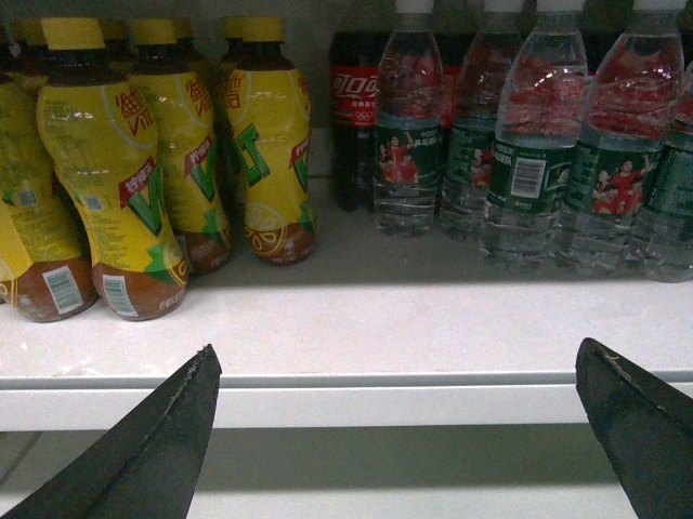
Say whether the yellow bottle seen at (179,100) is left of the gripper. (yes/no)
yes

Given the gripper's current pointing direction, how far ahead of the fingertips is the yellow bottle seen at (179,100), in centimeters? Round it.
26

